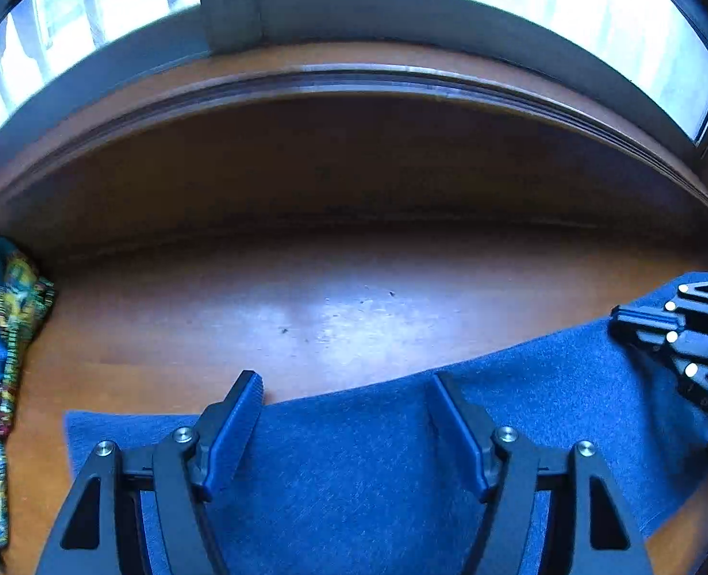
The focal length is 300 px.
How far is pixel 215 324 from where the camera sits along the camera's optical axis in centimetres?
15.6

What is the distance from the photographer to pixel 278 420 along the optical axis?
0.356 feet

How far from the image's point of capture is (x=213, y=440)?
68 mm

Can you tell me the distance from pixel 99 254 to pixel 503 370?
296 millimetres

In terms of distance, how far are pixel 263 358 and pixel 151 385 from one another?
74 mm

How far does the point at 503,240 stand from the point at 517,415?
0.128 m

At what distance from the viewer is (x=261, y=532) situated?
0.278ft

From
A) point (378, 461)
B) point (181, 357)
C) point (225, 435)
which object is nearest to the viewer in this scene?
point (225, 435)

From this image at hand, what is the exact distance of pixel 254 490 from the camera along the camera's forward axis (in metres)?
0.093

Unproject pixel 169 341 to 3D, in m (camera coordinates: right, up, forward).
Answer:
(-0.110, -0.032, 0.150)

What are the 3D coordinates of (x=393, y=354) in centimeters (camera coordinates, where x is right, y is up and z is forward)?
(2.1, -3.6, 15.2)

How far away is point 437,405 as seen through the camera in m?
0.100

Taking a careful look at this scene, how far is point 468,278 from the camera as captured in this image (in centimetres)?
17.6

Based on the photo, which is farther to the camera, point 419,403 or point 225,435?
point 419,403

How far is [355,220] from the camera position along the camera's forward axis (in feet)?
0.631

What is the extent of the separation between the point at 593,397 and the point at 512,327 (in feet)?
0.225

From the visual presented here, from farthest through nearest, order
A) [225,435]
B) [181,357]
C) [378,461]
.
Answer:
[181,357]
[378,461]
[225,435]

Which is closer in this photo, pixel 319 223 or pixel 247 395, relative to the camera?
pixel 247 395

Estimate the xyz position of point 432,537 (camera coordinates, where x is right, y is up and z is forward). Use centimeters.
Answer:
(3.4, -10.5, 8.8)

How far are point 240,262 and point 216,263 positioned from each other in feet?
0.057

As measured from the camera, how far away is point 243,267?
175 millimetres

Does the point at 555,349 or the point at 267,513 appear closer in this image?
the point at 267,513

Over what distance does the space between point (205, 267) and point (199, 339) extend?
0.161ft
